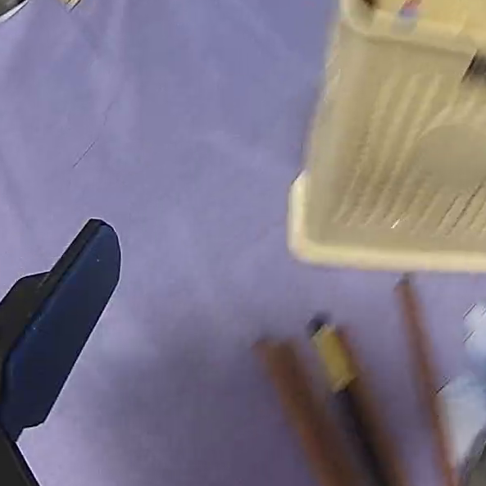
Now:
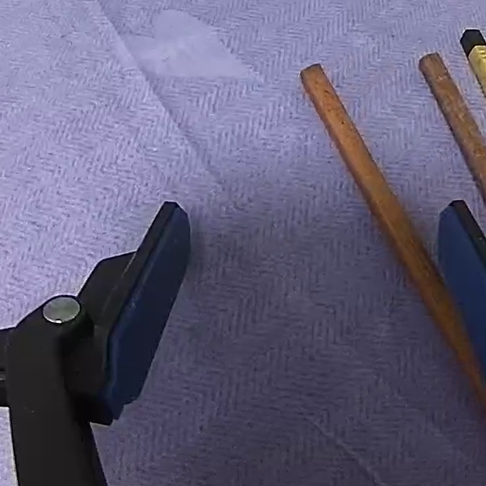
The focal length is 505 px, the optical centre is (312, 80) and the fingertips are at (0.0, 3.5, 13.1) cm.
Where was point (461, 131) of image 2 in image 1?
[300, 398]
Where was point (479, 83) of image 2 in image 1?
[320, 356]
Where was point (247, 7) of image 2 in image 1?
[154, 302]
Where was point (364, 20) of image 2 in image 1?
[238, 310]
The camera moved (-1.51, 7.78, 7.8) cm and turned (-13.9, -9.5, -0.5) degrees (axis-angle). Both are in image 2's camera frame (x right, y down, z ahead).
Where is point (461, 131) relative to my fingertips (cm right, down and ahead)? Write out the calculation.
In image 1: (300, 398)
Lens distortion: too large to triangulate
Depth by eye ≈ 14.9 cm
Right of the camera = (x − centre x) × depth ÷ focal length = (461 − 312) × 14.9 ÷ 505 = 4.4 cm
Down from the camera = (y − centre y) × depth ÷ focal length = (131 − 80) × 14.9 ÷ 505 = 1.5 cm
From the fingertips = (right, down, depth) − fingertips = (4.4, 1.5, 14.9) − (0.0, 3.5, 13.1) = (4.4, -2.0, 1.8) cm
Between the fingers? no
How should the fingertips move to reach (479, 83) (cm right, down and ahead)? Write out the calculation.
In image 1: (320, 356)
Lens distortion: too large to triangulate
Depth by eye ≈ 16.5 cm
Right of the camera ≈ 5.7 cm
Down from the camera ≈ 0.1 cm
From the fingertips = (right, down, depth) − fingertips = (5.7, 0.1, 16.5) − (0.0, 3.5, 13.1) = (5.7, -3.4, 3.4) cm
Between the fingers? no
